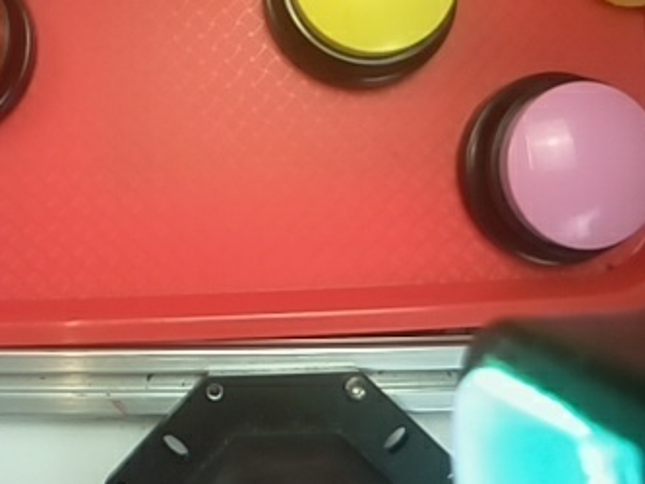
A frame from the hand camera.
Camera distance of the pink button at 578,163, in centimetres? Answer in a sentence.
The distance from the camera to the pink button at 578,163 is 31.6 cm.
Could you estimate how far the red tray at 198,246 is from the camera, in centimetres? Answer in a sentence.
The red tray at 198,246 is at a depth of 32.2 cm.
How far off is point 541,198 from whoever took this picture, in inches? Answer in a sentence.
The camera sees point 541,198 at a depth of 12.4 in.
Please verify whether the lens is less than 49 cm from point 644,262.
Yes
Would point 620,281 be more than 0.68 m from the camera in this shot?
No
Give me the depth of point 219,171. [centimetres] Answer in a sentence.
The range from the camera to point 219,171 is 32.3 cm.
